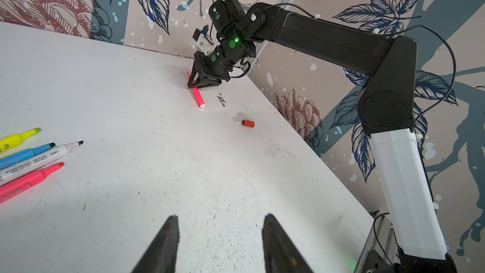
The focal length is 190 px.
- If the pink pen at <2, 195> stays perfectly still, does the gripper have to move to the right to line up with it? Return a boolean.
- False
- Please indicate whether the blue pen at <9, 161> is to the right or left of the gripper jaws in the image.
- Left.
